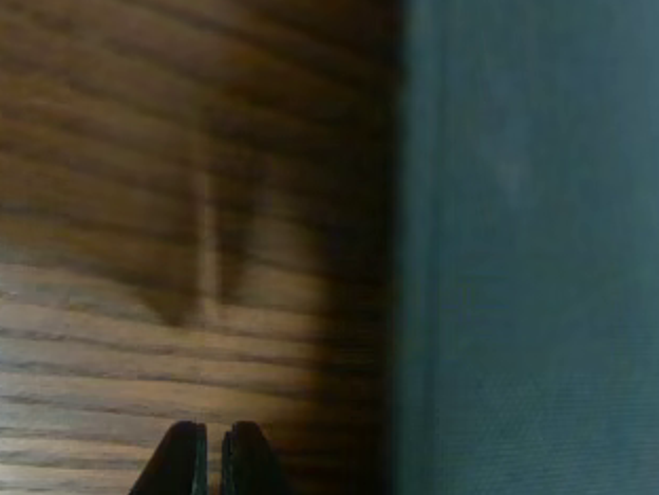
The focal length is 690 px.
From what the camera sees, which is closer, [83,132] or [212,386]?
[83,132]

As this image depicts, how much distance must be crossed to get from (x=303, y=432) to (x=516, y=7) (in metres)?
0.084

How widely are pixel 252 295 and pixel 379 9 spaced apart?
49mm

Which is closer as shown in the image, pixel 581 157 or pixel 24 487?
pixel 24 487

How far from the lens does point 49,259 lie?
0.093 meters

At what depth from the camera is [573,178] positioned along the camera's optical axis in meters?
0.133

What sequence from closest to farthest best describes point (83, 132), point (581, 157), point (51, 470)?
1. point (83, 132)
2. point (51, 470)
3. point (581, 157)

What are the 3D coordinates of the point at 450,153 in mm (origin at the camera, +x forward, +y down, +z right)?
(119, -16, 20)

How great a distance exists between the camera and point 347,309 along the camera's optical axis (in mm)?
127

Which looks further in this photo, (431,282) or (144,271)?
(431,282)

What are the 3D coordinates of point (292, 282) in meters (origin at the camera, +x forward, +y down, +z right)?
(0.118, 0.006, -0.007)

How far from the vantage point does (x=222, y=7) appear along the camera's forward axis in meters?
0.091

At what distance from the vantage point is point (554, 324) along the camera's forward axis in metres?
0.144

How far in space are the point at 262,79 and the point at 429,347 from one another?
0.063m

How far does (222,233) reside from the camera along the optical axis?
106mm

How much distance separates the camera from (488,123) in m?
0.120

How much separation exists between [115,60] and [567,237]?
91mm

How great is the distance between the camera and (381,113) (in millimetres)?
112

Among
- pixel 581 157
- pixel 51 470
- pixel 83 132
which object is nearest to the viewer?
pixel 83 132

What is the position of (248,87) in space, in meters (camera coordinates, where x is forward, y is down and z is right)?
(0.098, -0.023, -0.012)

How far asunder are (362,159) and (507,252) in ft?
0.118

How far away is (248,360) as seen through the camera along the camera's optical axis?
0.120 meters

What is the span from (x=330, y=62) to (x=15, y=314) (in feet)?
0.195
